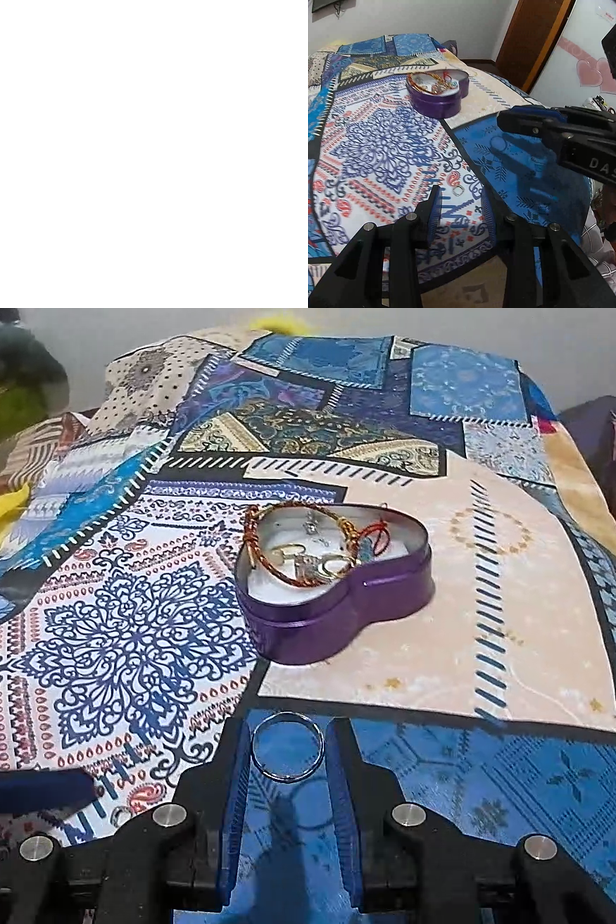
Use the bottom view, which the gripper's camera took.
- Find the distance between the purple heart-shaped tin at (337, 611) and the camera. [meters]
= 0.190
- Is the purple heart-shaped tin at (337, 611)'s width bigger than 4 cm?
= yes
